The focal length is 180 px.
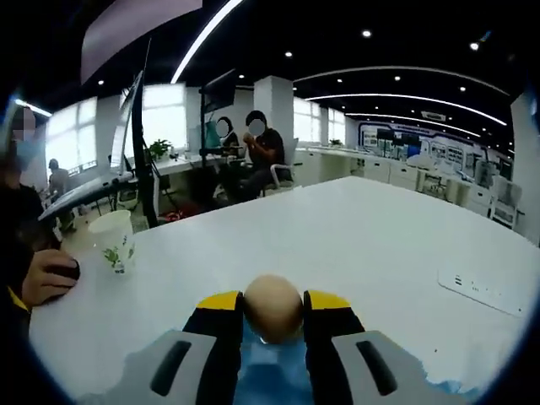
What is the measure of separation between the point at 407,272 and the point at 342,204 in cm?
27.8

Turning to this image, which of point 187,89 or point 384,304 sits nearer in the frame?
point 384,304

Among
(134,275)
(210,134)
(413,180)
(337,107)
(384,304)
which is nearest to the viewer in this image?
(384,304)

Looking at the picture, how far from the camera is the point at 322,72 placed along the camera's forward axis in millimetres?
3114

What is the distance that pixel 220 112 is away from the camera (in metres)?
4.090

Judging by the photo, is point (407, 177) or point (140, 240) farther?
point (407, 177)

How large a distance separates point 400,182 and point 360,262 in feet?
7.460

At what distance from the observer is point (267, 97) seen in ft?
11.462

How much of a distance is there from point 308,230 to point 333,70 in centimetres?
428.1

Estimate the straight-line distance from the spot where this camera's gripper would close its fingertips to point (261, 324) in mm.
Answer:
44

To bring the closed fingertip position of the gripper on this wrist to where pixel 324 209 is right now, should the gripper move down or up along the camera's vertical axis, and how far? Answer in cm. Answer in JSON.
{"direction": "up", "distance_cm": 5.4}

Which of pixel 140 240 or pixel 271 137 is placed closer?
pixel 140 240

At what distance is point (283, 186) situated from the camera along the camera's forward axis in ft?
5.755

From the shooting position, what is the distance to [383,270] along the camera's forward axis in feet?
0.656

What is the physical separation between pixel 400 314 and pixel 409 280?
0.065 metres

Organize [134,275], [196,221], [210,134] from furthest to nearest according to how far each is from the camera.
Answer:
[210,134], [196,221], [134,275]

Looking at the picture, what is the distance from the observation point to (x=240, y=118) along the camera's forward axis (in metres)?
4.463

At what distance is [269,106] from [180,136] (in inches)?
87.57

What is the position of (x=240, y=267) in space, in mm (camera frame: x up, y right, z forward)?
(-77, -42, 223)

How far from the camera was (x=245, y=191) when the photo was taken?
1.572 m

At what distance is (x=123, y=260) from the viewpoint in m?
0.163

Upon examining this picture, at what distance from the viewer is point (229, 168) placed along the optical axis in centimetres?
185.9

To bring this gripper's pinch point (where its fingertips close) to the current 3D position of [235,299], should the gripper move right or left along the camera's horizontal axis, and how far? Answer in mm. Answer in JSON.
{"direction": "left", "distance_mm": 32}

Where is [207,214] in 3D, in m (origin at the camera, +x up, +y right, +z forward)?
(-0.013, -0.151, 0.390)

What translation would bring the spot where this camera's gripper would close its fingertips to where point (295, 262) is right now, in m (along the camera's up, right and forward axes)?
(-0.018, 0.020, 0.105)

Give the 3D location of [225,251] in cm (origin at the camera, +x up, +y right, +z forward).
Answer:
(-6.4, -7.1, 25.9)

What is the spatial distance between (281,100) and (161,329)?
442.9 centimetres
